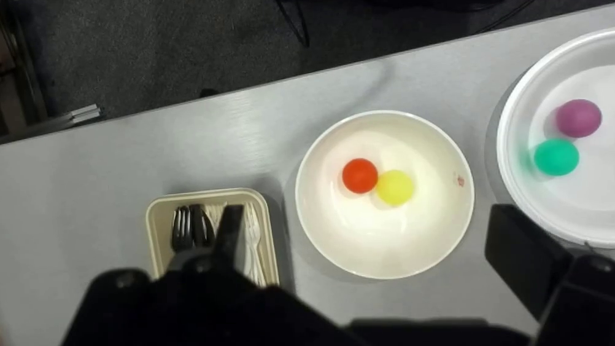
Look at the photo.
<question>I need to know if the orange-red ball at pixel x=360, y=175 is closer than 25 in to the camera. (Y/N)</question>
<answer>Y.</answer>
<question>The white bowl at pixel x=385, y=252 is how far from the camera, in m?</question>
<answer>About 0.514 m.</answer>
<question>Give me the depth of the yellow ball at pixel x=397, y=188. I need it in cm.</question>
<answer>About 49.8 cm.</answer>
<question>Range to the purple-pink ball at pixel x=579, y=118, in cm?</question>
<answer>About 47.2 cm.</answer>
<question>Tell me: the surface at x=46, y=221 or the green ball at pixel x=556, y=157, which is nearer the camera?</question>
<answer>The green ball at pixel x=556, y=157.</answer>
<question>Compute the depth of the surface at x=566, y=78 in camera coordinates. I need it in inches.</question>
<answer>About 19.5 in.</answer>
